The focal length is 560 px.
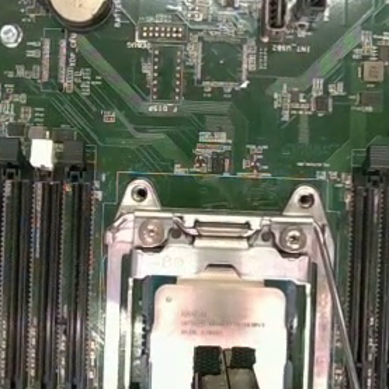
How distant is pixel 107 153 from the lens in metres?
0.19

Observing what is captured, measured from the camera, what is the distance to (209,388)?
13.9 centimetres

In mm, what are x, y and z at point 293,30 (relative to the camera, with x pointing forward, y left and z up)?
(185, -34, 56)

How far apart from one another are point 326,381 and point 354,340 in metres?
0.02

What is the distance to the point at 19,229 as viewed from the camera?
187mm

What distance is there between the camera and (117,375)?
0.19 m

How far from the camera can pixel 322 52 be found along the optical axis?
7.32 inches

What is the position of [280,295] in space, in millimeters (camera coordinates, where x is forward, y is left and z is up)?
(183, -28, -32)

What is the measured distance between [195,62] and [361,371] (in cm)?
11.8

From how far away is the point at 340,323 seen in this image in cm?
18.9

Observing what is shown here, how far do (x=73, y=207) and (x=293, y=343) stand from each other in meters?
0.09

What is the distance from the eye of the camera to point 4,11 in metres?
0.19

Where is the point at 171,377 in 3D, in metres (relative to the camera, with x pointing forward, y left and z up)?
(0.182, 0.007, -0.058)

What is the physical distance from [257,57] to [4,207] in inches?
3.90

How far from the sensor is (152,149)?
0.19 m

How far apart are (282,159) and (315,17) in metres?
0.05

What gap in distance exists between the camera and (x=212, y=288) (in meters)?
0.18

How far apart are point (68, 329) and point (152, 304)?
0.099ft
